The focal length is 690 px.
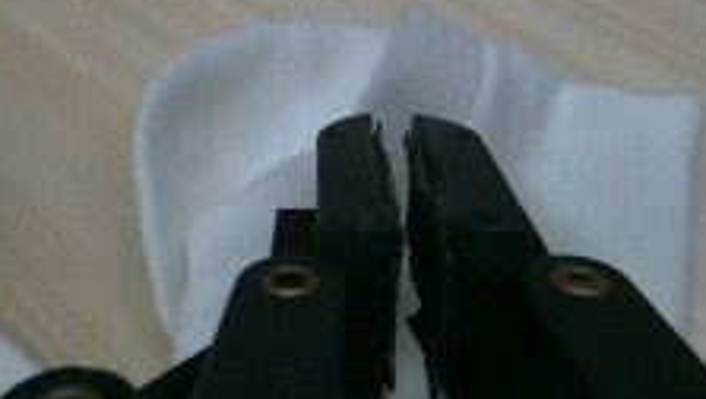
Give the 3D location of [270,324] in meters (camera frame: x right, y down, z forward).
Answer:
(-0.007, 0.011, 0.062)

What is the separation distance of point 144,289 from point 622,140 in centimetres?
9.0

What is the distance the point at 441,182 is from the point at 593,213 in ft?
0.12

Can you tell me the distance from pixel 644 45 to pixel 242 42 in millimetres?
86

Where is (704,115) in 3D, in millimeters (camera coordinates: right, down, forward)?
(69, -17, 137)

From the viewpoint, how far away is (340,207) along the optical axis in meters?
0.08

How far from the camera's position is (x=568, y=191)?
0.343ft

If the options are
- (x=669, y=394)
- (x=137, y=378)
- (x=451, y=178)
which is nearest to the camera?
(x=669, y=394)

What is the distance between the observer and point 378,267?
7.5 cm

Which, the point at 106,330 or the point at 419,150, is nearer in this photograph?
the point at 419,150

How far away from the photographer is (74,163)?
5.52 inches

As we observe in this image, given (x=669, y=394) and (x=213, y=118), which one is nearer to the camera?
(x=669, y=394)

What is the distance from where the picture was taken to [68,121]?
144 millimetres

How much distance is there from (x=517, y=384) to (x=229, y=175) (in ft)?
0.21

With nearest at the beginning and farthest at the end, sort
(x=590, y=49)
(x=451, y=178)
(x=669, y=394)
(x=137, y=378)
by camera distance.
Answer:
(x=669, y=394)
(x=451, y=178)
(x=137, y=378)
(x=590, y=49)

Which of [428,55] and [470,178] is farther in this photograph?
[428,55]

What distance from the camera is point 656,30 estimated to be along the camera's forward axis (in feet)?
0.48

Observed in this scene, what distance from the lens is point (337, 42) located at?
11.6cm

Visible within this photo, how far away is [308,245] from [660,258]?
0.06 meters

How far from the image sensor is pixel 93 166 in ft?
0.46

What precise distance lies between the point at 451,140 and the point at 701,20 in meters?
0.09

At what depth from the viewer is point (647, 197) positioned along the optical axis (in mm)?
114

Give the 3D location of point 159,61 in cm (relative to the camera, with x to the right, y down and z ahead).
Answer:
(-4.3, -3.0, 14.8)
